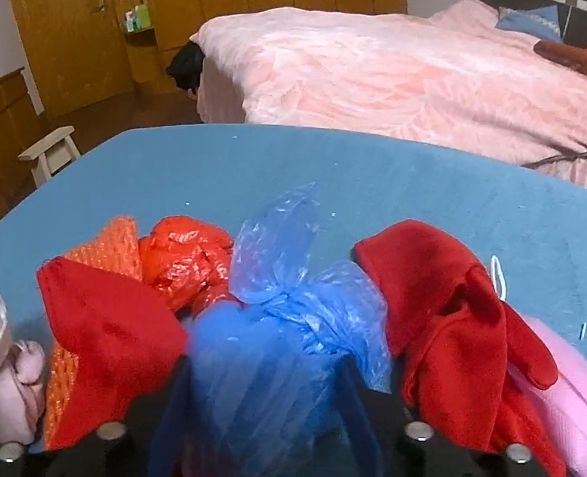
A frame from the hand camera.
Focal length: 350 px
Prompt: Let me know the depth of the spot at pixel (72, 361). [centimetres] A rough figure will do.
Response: approximately 13 cm

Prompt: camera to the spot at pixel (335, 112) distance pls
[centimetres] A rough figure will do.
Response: approximately 44 cm

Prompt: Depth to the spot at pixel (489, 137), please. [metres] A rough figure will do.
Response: approximately 0.49 m

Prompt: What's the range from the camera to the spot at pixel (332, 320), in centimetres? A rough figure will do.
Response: approximately 12 cm

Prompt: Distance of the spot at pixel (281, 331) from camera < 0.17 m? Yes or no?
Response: yes

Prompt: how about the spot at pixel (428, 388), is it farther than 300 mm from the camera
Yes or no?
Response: no

